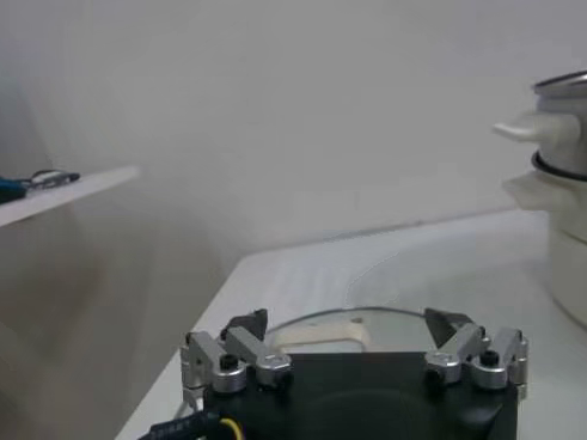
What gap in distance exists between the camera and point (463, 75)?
0.61 metres

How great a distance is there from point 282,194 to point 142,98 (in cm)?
29.6

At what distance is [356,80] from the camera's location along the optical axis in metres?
0.64

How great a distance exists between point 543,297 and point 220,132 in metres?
0.56

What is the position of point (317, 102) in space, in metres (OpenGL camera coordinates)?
(0.041, 0.199, -0.665)

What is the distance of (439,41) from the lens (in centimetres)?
60.4

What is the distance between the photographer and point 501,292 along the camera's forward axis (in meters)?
0.43

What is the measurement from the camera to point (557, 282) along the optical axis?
36.1cm

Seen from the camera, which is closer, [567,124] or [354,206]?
[567,124]

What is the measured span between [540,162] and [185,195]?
590 mm

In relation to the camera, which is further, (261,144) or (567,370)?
(261,144)

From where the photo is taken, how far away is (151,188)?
0.76 meters

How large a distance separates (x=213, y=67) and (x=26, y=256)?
1.820 feet

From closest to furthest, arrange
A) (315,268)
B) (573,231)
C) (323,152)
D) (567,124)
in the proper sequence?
(567,124) < (573,231) < (315,268) < (323,152)

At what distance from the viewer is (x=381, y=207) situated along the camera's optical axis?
699 mm

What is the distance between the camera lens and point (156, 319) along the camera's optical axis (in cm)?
84.4

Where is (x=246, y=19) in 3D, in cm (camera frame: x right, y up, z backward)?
(-7.4, 32.4, -64.5)

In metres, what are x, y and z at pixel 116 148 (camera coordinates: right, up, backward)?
(-0.323, 0.130, -0.749)

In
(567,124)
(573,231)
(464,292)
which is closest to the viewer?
(567,124)

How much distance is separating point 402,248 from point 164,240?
1.501 ft

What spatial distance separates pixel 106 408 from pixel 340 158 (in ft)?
2.58

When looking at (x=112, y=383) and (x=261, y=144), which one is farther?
(x=112, y=383)

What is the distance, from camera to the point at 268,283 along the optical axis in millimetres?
602
